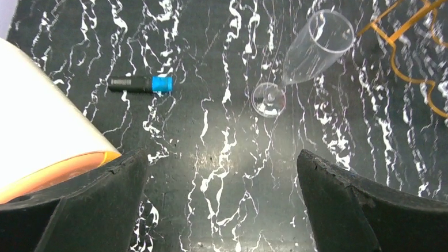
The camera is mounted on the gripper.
(1) How far is the blue cap located at (162, 84) from the end of the gripper fingers?
a: 30.5 centimeters
b: 20.3 centimeters
c: 13.5 centimeters
Solution: a
(2) What is the Euclidean distance from the gripper fingertips to the tall flute located at (311, 50)?
a: 32.5 centimeters
b: 18.1 centimeters
Solution: b
